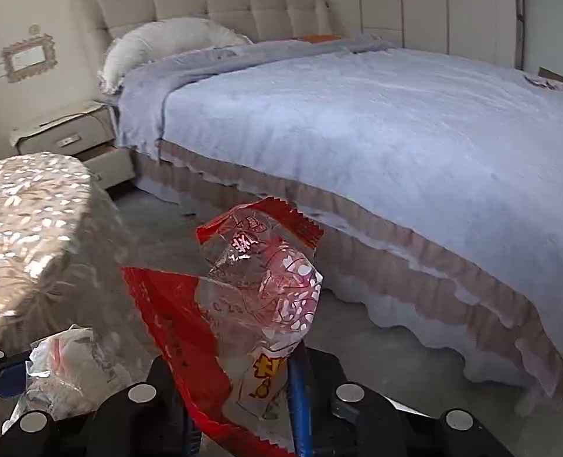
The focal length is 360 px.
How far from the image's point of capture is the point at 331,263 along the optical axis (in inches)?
34.46

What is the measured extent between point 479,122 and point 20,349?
33.09 inches

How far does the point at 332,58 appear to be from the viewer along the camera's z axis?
151.2cm

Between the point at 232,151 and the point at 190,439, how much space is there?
939mm

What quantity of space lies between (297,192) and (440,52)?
8.729 ft

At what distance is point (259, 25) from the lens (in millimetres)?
2066

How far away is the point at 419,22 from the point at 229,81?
2.434 meters

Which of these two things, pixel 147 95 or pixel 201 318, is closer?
pixel 201 318

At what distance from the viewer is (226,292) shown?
0.093m

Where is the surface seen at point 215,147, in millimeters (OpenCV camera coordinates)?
(-186, -235, 1009)

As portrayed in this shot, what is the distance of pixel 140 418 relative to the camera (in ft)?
0.216

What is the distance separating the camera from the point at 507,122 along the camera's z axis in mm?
691

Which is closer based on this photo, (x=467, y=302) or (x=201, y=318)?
(x=201, y=318)

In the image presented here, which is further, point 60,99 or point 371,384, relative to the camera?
point 60,99

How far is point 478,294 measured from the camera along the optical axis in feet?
1.869

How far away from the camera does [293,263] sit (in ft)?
0.334

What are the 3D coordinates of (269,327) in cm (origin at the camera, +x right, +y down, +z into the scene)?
(-0.3, 2.6, 9.2)
